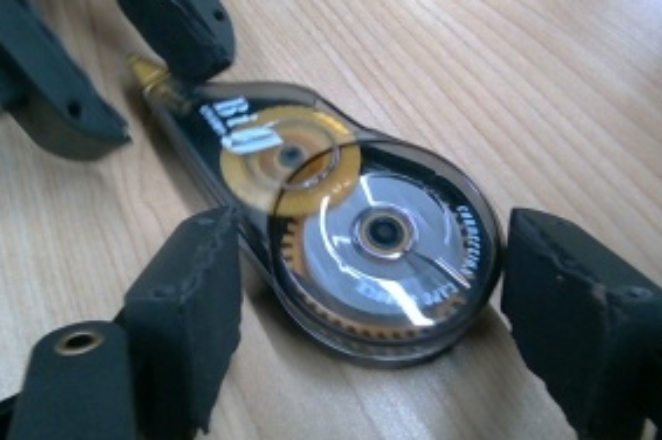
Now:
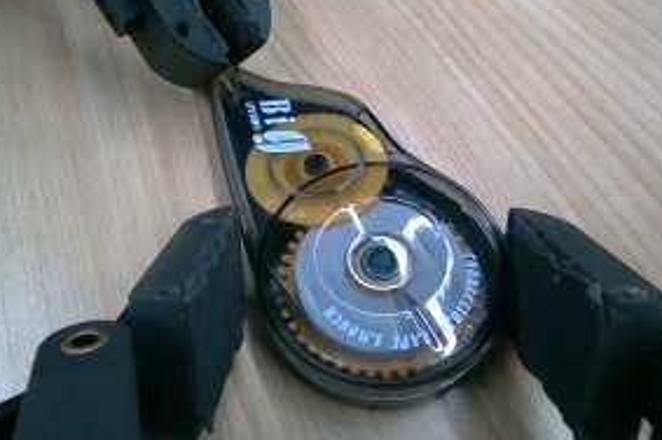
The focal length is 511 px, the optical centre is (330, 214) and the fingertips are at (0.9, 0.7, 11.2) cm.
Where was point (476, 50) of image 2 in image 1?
[375, 63]
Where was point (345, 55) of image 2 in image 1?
[243, 69]
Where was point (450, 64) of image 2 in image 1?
[350, 78]
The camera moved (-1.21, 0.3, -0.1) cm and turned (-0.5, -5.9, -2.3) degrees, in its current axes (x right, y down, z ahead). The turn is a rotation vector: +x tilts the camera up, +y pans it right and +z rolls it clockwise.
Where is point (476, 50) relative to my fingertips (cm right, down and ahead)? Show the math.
Match in image 1: (375, 63)
Lens distortion: small
Corrected for the turn = (375, 63) rotated by (0.5, 5.9, 2.3) degrees = (435, 59)
Parallax in x = 435 − 476 = -41 px
Pixels from centre = 435 − 330 = 105 px
Depth = (focal length × move right − pixels from centre × move ahead) / parallax = (511 × (-1.21) − 105 × (-0.1)) / (-41) = (-618.31 − (-10.5)) / (-41) = -607.81 / (-41) = 14.8 cm
Right of the camera = (x − centre x) × depth / focal length = (476 − 330) × 14.8 / 511 = 4.2 cm
Down from the camera = (y − centre y) × depth / focal length = (50 − 214) × 14.8 / 511 = -4.7 cm
From the fingertips = (right, down, depth) − fingertips = (4.2, -4.7, 14.8) − (0.9, 0.7, 11.2) = (3.3, -5.4, 3.6) cm
Between the fingers? no
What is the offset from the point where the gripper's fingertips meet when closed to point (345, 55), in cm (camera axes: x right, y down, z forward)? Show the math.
Match in image 1: (243, 69)
Lens distortion: small
Corrected for the turn = (243, 69) rotated by (0.5, 5.9, 2.3) degrees = (302, 64)
Parallax in x = 302 − 345 = -43 px
Pixels from centre = 302 − 330 = -28 px
Depth = (focal length × move right − pixels from centre × move ahead) / parallax = (511 × (-1.21) − (-28) × (-0.1)) / (-43) = (-618.31 − 2.8) / (-43) = -621.11 / (-43) = 14.4 cm
Right of the camera = (x − centre x) × depth / focal length = (345 − 330) × 14.4 / 511 = 0.4 cm
Down from the camera = (y − centre y) × depth / focal length = (55 − 214) × 14.4 / 511 = -4.5 cm
From the fingertips = (right, down, depth) − fingertips = (0.4, -4.5, 14.4) − (0.9, 0.7, 11.2) = (-0.5, -5.2, 3.2) cm
Between the fingers? no
